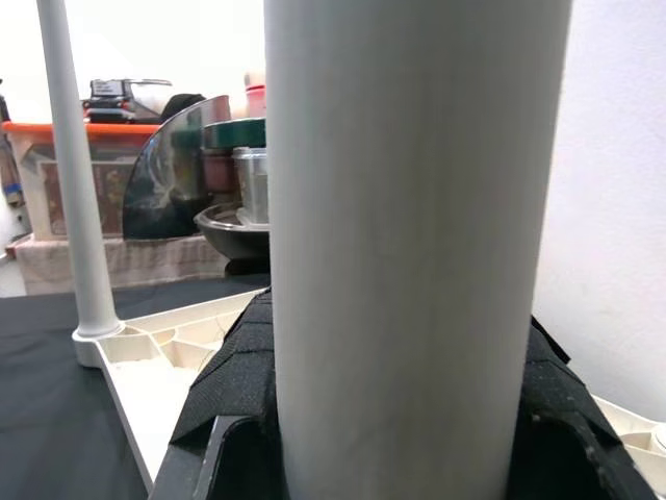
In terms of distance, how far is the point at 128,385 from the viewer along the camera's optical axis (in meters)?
0.416

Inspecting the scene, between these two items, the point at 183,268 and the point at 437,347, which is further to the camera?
the point at 183,268

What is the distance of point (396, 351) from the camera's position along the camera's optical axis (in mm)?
58

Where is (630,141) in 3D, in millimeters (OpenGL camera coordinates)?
(288, 98, -405)

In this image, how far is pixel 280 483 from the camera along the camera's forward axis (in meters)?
0.064

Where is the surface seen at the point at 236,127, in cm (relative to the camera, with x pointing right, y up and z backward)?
(-18.5, 22.4, -81.3)

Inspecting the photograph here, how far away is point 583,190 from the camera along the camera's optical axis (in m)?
0.452

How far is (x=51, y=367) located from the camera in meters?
0.505

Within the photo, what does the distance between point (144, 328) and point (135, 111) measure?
0.849 m

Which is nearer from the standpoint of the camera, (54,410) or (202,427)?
(202,427)

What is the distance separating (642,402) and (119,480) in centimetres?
47.4

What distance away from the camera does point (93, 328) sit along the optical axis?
50.2cm

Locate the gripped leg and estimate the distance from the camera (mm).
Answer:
[416,241], 55 mm

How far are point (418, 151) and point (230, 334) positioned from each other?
48 mm

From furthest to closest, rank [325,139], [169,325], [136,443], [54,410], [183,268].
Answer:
1. [183,268]
2. [169,325]
3. [54,410]
4. [136,443]
5. [325,139]

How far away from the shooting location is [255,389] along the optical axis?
6.4 centimetres

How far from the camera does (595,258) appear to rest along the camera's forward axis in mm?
441

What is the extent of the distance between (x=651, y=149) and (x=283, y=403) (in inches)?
17.97

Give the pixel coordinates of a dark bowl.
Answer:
(225, 223)
